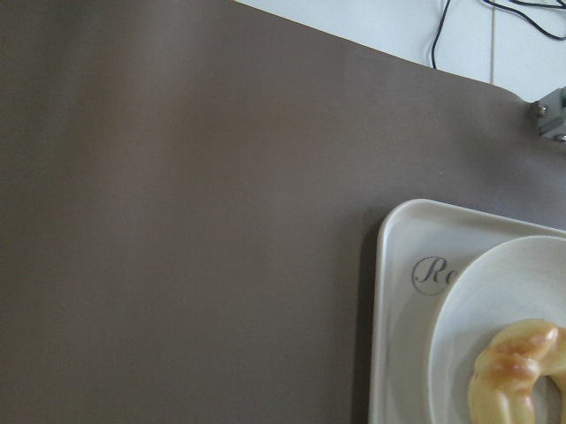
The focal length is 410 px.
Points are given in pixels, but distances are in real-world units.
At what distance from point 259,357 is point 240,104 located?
161mm

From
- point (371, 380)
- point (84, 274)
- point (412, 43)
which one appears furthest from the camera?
point (412, 43)

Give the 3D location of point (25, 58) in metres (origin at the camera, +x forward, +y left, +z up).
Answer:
(0.246, 0.155, 0.094)

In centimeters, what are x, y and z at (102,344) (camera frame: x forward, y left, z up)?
(22.0, 9.7, -7.0)

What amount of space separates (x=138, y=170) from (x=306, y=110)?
0.12 m

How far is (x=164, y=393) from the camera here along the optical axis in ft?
0.73

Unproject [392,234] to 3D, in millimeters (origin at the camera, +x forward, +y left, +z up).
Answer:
(275, -73, -13)

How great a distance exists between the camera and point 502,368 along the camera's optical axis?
9.70 inches

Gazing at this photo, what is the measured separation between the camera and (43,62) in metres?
0.25

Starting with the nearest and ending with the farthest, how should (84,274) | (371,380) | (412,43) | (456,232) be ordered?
(84,274) → (371,380) → (456,232) → (412,43)

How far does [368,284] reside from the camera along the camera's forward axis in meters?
0.27

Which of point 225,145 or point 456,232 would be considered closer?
point 225,145

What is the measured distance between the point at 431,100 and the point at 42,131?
0.27m

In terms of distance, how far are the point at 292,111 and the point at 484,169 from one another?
15.3 centimetres

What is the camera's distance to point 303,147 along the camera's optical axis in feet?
0.91

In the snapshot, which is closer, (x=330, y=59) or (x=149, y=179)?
(x=149, y=179)

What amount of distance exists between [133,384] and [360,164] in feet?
0.64

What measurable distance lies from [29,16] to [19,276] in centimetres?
16.1

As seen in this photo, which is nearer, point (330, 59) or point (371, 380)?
point (371, 380)

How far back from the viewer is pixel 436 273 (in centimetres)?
27.8

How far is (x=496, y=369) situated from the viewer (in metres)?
0.25

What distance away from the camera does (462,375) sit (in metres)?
0.27

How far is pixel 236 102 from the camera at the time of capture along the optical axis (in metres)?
0.27
